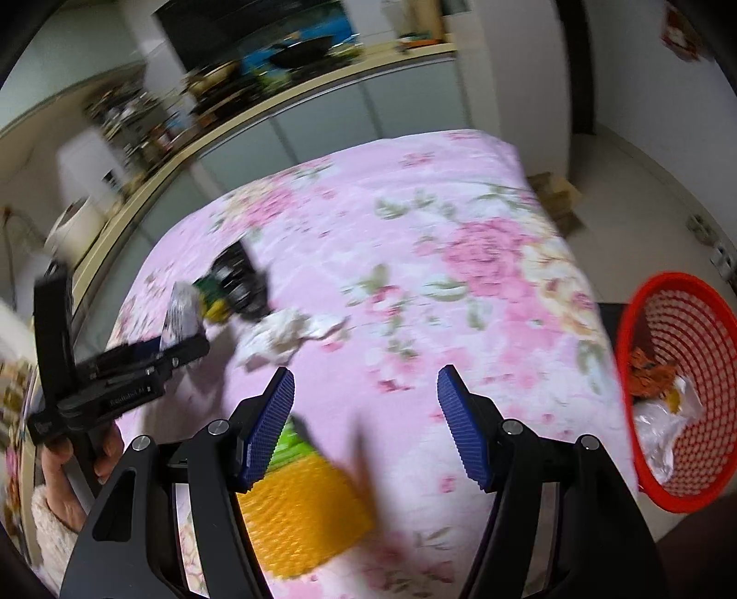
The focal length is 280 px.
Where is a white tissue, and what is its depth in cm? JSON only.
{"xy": [272, 340], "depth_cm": 19.6}
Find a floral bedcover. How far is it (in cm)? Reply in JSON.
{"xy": [426, 237], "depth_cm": 23.2}
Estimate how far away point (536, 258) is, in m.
0.183
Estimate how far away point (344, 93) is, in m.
0.838
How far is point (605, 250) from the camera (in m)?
0.854
